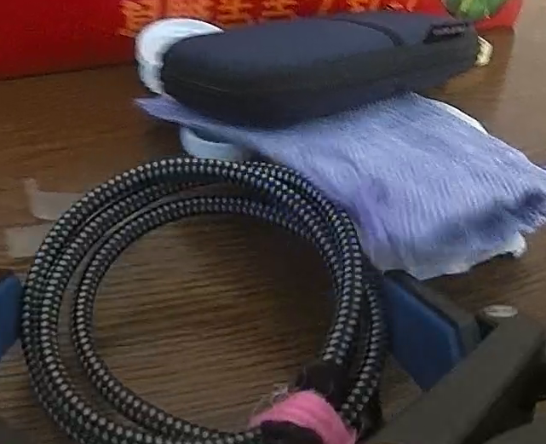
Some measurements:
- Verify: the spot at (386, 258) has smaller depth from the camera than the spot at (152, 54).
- yes
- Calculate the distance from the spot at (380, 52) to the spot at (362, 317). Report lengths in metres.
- 0.114m
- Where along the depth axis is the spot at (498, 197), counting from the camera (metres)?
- 0.197m
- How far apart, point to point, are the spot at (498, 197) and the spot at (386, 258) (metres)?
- 0.045m
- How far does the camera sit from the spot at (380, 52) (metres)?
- 0.218m
